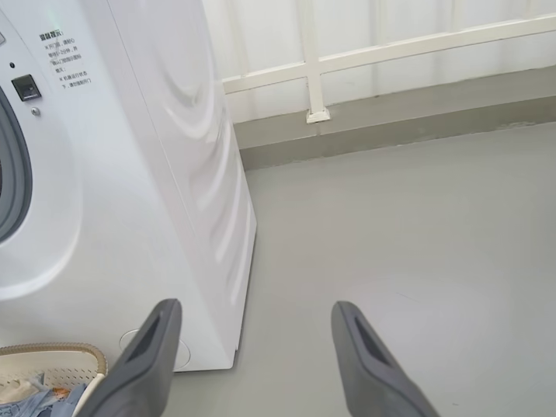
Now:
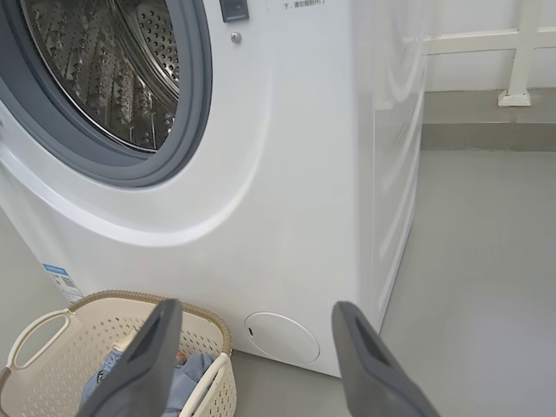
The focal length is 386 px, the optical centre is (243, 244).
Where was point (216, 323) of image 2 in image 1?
[89, 351]
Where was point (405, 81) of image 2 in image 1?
[200, 121]
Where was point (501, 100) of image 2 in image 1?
[308, 118]
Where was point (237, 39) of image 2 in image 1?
[37, 113]
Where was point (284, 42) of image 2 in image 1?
[71, 112]
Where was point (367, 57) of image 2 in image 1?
[139, 114]
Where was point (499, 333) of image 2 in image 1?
[329, 299]
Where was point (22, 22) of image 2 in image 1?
out of view
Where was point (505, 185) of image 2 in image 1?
[323, 184]
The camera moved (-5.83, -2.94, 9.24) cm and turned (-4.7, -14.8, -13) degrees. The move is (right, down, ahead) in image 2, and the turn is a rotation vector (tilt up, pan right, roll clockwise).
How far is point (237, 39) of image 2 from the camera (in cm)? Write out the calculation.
Match in image 1: (37, 113)
Lens distortion: small
With the camera's turn undone = (37, 113) rotated by (4.7, 14.8, 13) degrees = (181, 59)
Parallax in x = 181 - 237 = -56 px
Pixels from centre = 181 - 243 = -62 px
Depth = (focal length * move right - pixels from centre * move ahead) / parallax = (386 * (-5.83) - (-62) * 9.24) / (-56) = (-2250.38 - (-572.88)) / (-56) = -1677.5 / (-56) = 30.0 cm
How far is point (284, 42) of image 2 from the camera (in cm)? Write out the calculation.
Match in image 1: (71, 112)
Lens distortion: small
With the camera's turn undone = (71, 112) rotated by (4.7, 14.8, 13) degrees = (211, 62)
Parallax in x = 211 - 284 = -73 px
Pixels from centre = 211 - 243 = -32 px
Depth = (focal length * move right - pixels from centre * move ahead) / parallax = (386 * (-5.83) - (-32) * 9.24) / (-73) = (-2250.38 - (-295.68)) / (-73) = -1954.7 / (-73) = 26.8 cm
